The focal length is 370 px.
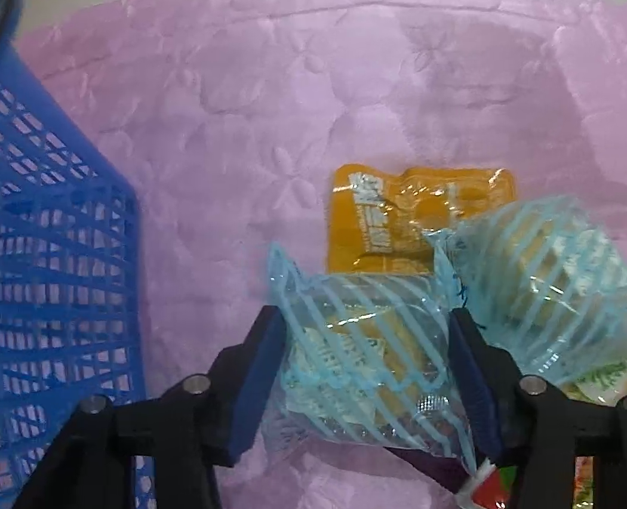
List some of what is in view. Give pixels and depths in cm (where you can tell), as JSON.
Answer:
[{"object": "blue mesh basket", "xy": [27, 234]}, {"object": "orange packet", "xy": [415, 210], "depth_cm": 15.9}]

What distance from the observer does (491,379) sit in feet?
0.254

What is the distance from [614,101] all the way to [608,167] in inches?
2.04

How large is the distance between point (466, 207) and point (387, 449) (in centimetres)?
11.5

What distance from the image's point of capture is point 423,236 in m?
0.157

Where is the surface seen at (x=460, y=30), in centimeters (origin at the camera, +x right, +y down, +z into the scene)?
(8.1, -12.7, 17.0)

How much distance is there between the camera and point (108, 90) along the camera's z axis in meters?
0.182

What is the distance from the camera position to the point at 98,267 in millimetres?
165

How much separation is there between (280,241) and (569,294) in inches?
4.66

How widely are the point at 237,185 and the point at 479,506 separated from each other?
7.22 inches

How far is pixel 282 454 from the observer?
149 mm

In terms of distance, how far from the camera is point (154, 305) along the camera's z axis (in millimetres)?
161

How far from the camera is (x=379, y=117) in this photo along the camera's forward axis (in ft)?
0.547

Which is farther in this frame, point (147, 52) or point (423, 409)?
point (147, 52)

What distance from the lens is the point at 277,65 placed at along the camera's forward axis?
175 mm

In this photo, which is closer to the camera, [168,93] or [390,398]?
[390,398]

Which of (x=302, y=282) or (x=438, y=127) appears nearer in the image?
(x=302, y=282)

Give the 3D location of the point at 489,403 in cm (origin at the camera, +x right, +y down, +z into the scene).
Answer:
(3.8, 3.5, 7.2)
